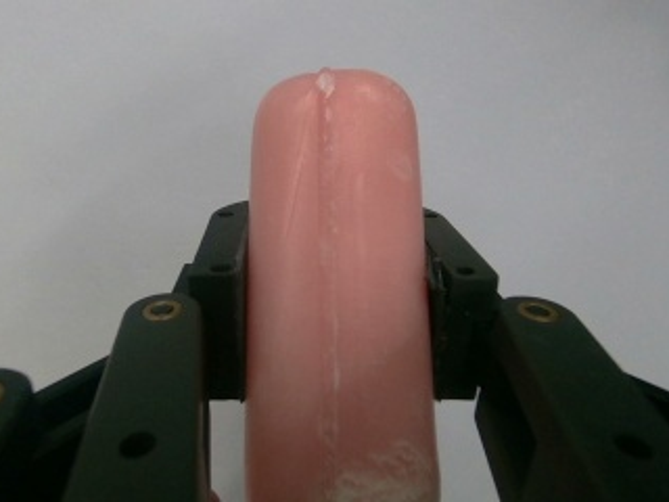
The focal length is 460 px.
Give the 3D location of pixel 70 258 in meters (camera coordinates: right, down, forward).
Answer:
(-0.105, 0.003, 0.170)

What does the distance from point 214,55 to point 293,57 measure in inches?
1.49

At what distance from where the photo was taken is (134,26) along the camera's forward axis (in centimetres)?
21.1

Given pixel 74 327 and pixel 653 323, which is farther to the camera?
pixel 653 323

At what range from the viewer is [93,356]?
160 mm

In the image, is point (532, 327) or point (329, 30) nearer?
point (532, 327)

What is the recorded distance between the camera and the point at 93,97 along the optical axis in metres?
0.20

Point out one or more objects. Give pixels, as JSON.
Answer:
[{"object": "pink sausage", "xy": [335, 260]}]

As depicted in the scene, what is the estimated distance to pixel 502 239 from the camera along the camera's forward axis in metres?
0.20

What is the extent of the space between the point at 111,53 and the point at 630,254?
251 millimetres

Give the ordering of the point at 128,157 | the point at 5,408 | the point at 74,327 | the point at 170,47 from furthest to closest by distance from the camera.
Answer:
the point at 170,47
the point at 128,157
the point at 74,327
the point at 5,408

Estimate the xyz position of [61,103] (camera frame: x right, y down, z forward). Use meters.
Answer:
(-0.122, -0.066, 0.192)

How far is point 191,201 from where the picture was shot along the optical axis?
0.19 m

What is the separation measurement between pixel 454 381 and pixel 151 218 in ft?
0.47

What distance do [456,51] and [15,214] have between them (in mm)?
215

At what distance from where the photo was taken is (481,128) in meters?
0.22

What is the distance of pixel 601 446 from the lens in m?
0.05

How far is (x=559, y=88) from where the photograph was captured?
23.2 cm
